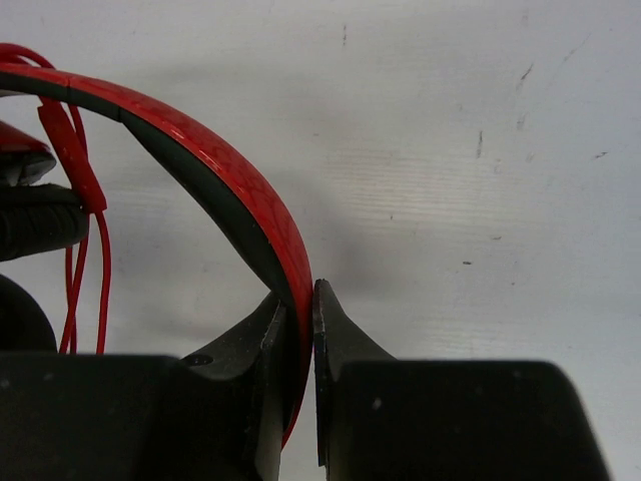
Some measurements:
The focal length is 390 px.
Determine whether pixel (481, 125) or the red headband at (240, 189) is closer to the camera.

red headband at (240, 189)

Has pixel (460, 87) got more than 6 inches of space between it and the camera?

yes

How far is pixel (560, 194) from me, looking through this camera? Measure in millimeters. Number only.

217

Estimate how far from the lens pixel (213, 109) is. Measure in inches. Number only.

10

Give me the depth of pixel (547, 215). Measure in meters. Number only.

0.22

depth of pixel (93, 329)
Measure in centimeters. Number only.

28

